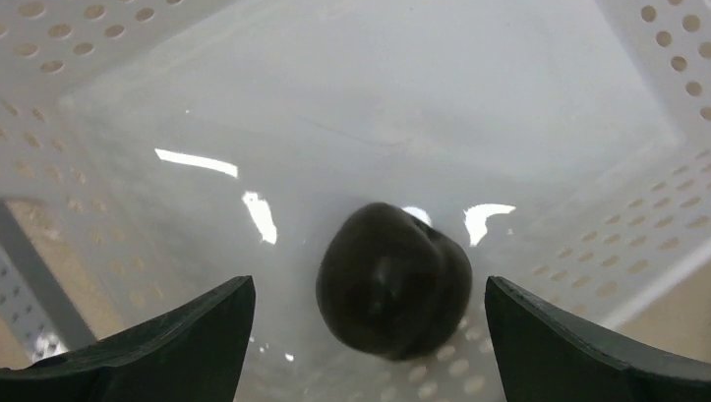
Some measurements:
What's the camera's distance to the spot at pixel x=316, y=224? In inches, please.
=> It's about 8.1 inches away.
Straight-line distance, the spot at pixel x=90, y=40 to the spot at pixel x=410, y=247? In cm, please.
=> It's about 14.7 centimetres.
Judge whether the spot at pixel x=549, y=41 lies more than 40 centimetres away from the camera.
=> no
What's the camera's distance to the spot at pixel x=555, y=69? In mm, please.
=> Depth: 217 millimetres.
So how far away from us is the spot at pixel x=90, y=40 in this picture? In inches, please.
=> Around 6.7 inches.
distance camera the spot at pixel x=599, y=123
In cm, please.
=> Estimated at 21.7 centimetres.
